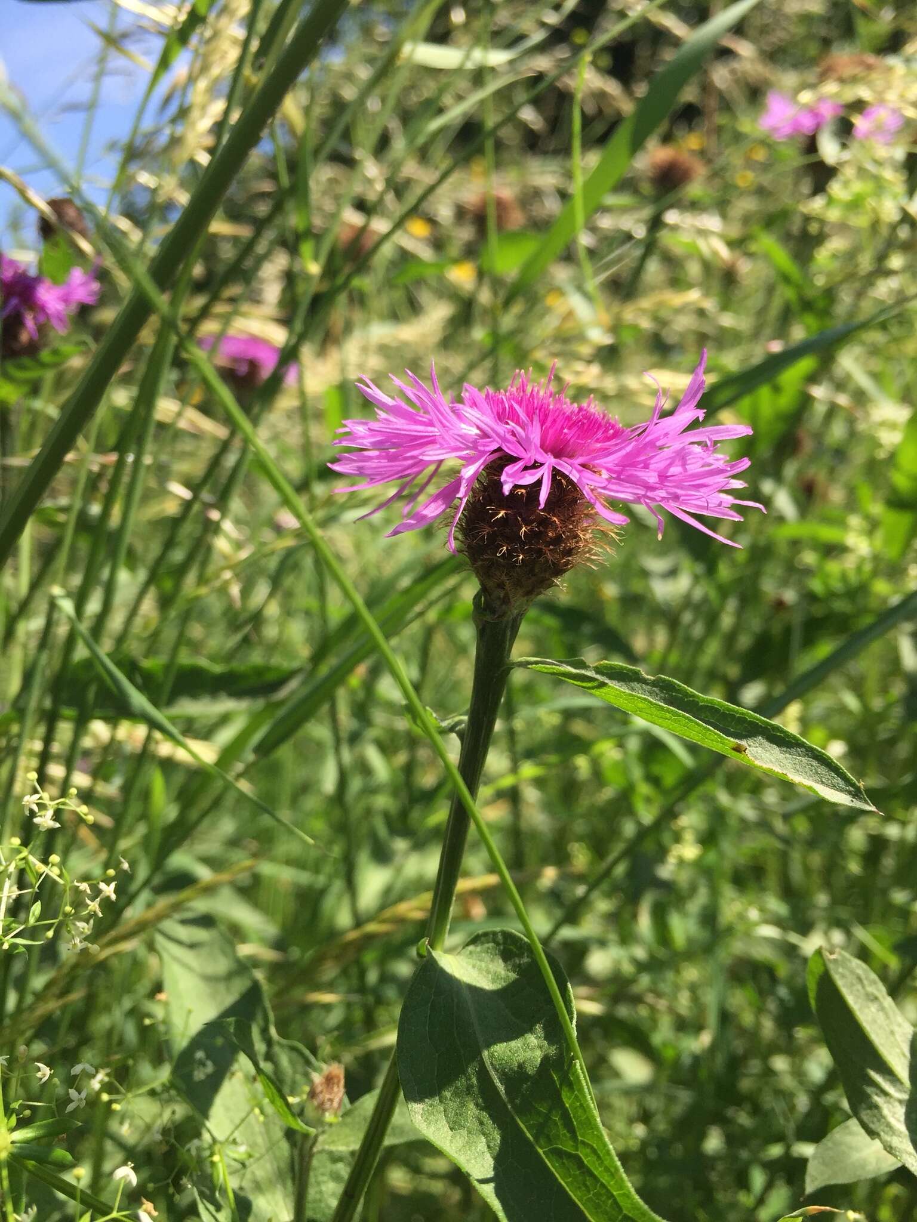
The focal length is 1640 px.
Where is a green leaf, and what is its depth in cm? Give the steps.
Location: (710, 726)
Endpoints: (520, 657), (872, 804)
Span in the image = sqrt((872 - 520)^2 + (804 - 657)^2) = 381 px
Real span: about 4.1 cm
Distance = focal length * real span / span in the image = 1640 * 4.1 / 381 = 17.6 cm
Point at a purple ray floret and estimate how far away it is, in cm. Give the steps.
Location: (539, 451)
Endpoints: (338, 440), (748, 462)
Span in the image = sqrt((748 - 338)^2 + (462 - 440)^2) = 411 px
Real span: about 4.9 cm
Distance = focal length * real span / span in the image = 1640 * 4.9 / 411 = 19.6 cm
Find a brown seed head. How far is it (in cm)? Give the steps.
Location: (523, 538)
Endpoints: (478, 580), (577, 488)
Span in the image = sqrt((577 - 478)^2 + (580 - 488)^2) = 135 px
Real span: about 1.6 cm
Distance = focal length * real span / span in the image = 1640 * 1.6 / 135 = 19.4 cm
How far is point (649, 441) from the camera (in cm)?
19.6
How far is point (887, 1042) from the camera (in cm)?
20.7
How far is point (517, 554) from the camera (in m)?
0.190
